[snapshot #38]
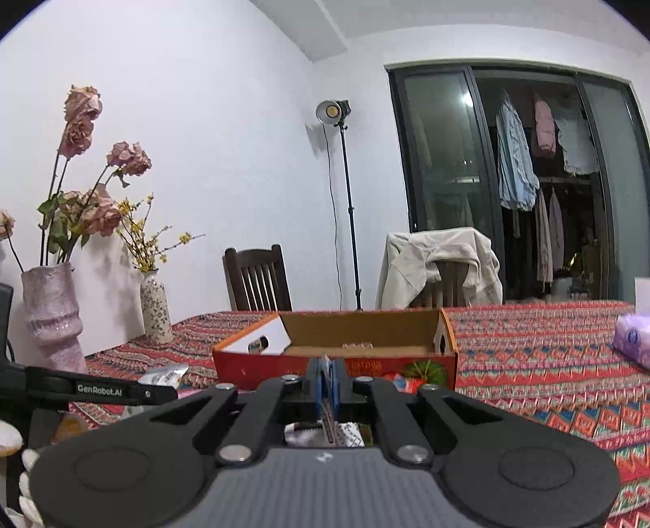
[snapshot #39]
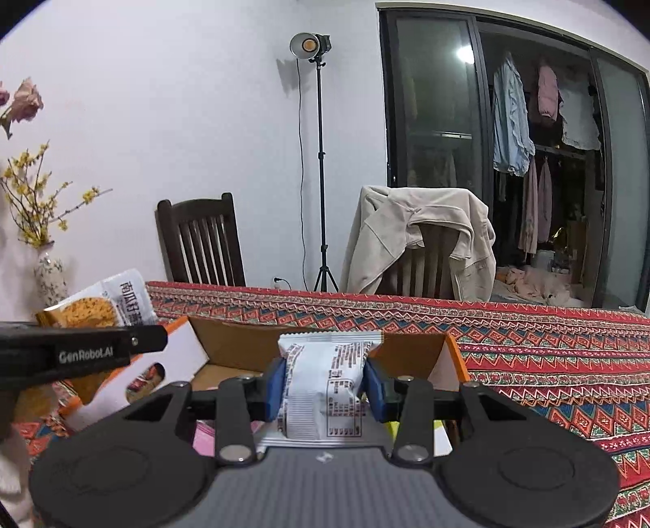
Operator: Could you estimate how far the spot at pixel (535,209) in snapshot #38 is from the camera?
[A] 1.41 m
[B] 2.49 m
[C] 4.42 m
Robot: B
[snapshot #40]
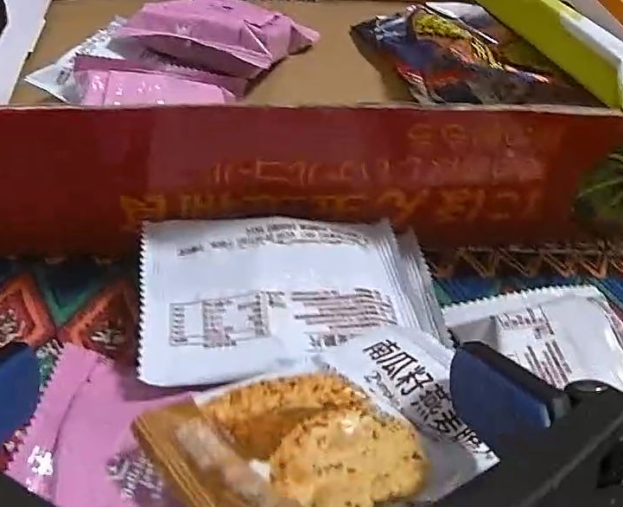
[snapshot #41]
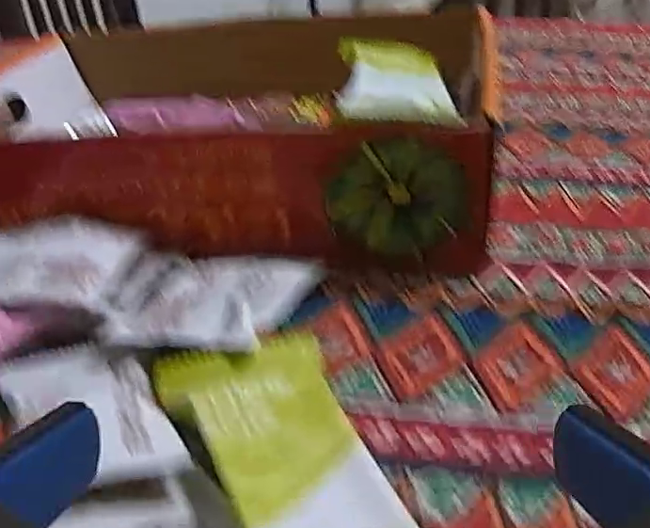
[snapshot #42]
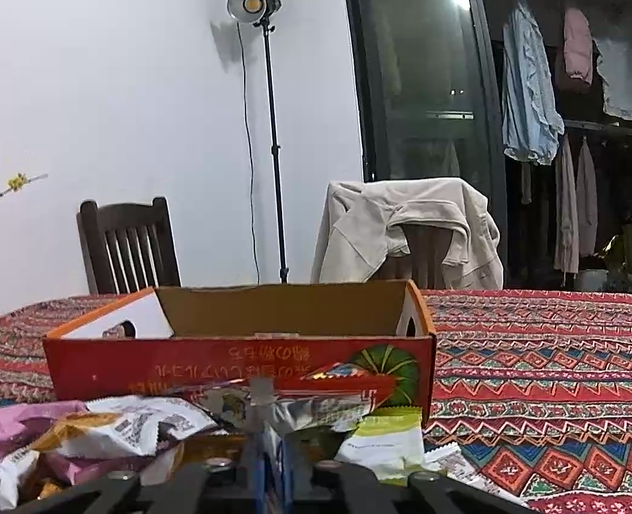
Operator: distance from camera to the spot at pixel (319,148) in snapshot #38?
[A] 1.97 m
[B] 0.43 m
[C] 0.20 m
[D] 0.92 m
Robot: A
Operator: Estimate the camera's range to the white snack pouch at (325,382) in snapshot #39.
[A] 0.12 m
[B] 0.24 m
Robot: A
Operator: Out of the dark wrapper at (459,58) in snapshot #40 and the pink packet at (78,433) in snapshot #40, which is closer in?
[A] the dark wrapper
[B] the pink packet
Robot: B
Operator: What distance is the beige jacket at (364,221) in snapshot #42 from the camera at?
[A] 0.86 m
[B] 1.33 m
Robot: B
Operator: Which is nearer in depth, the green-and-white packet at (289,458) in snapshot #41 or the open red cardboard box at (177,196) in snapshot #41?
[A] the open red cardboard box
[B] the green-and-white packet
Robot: B
